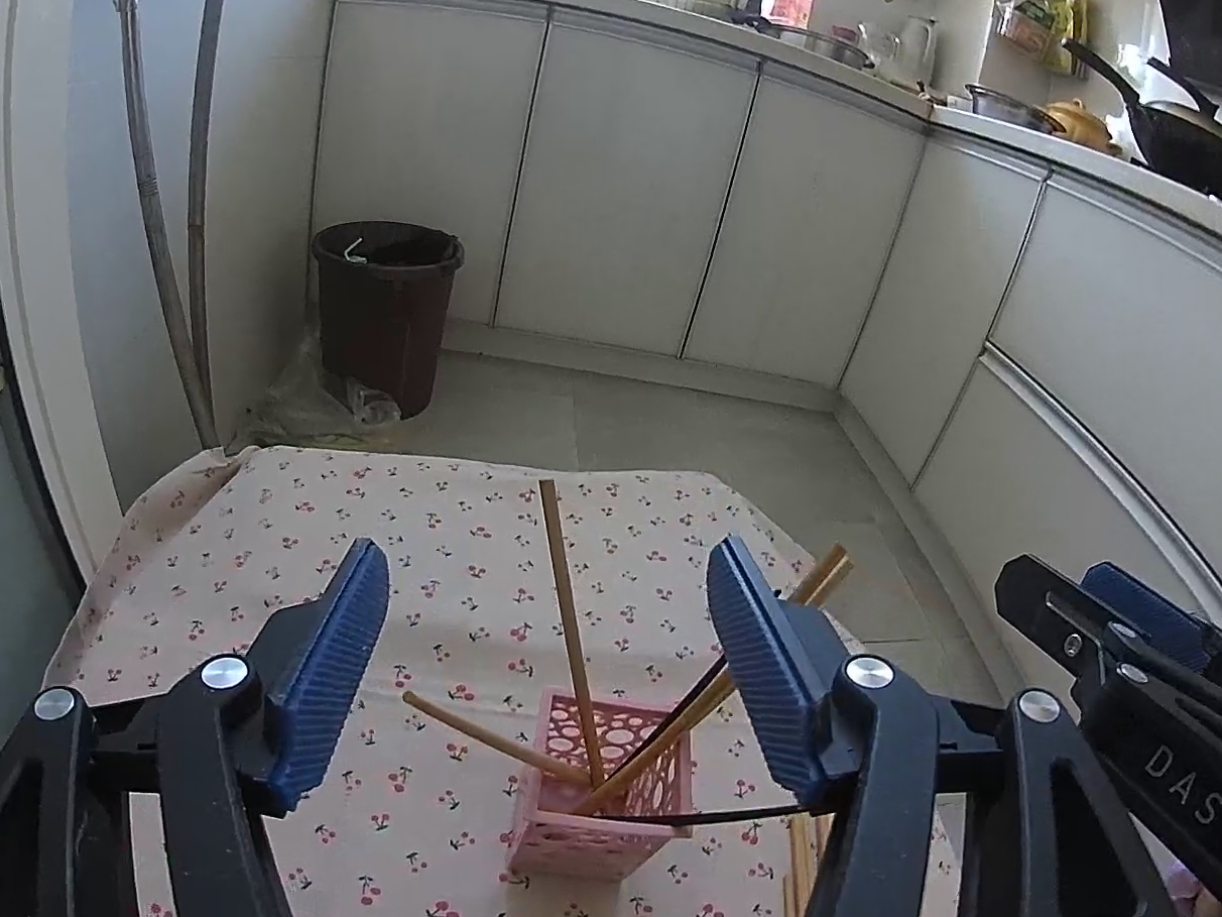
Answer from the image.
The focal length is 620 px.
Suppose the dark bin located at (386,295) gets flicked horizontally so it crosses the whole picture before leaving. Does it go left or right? right
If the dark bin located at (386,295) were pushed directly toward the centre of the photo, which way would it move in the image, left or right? right
